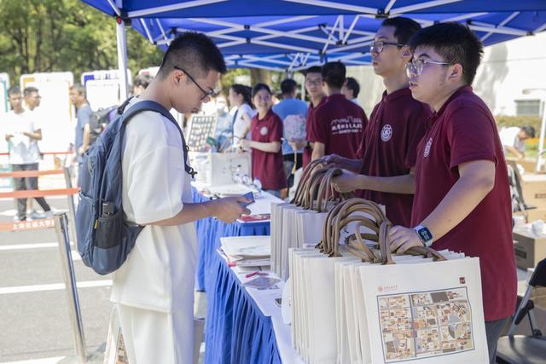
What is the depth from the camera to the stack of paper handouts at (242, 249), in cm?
273.8
